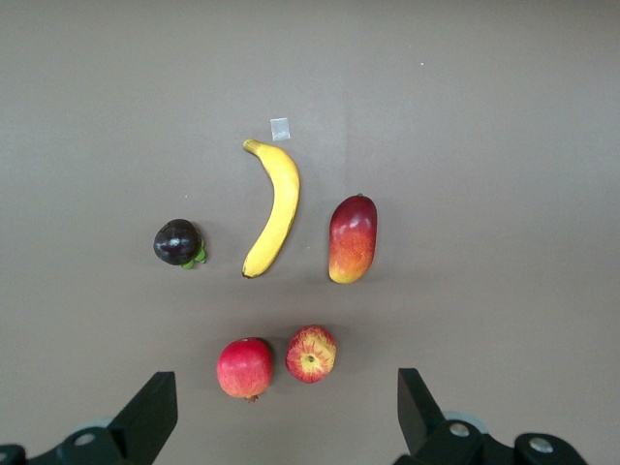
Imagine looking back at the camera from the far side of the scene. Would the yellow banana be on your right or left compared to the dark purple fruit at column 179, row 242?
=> left
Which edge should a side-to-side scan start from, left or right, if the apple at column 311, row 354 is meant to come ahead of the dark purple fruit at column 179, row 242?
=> right
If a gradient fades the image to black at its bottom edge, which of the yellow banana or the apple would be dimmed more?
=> the apple
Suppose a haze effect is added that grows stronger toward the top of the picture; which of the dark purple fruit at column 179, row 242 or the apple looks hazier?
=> the dark purple fruit
